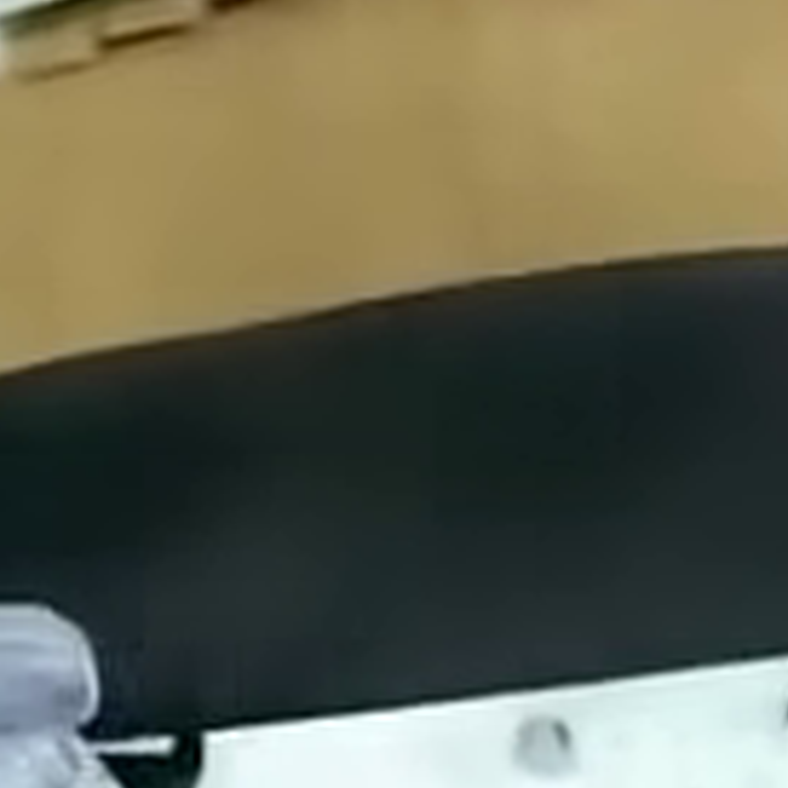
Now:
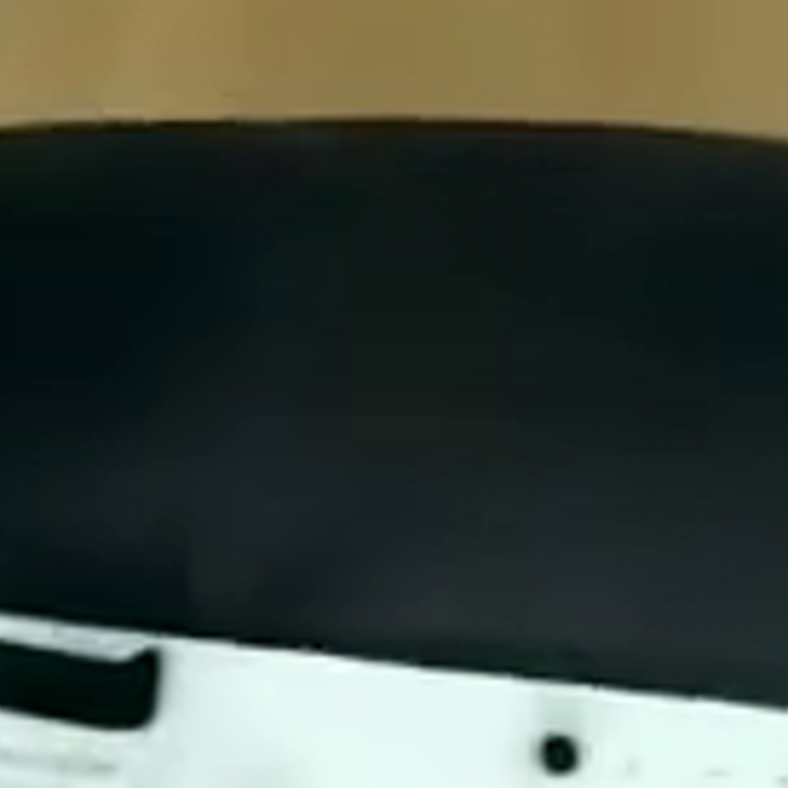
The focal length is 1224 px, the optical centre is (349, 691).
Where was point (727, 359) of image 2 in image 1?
[624, 419]
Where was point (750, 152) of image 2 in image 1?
[610, 264]
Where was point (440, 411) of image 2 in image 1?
[398, 510]
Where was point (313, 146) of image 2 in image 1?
[258, 336]
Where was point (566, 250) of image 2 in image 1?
[477, 369]
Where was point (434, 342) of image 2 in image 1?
[383, 460]
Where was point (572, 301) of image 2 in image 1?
[489, 406]
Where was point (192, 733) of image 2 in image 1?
out of view
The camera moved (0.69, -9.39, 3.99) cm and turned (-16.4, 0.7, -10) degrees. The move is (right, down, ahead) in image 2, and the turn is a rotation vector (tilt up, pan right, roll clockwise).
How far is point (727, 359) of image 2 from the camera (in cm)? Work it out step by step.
Same point in image 1: (624, 419)
Lens distortion: too large to triangulate
Depth ≈ 33.5 cm
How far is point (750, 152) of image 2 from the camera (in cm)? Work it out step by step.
Same point in image 1: (610, 264)
Lens distortion: too large to triangulate
Depth ≈ 34.5 cm
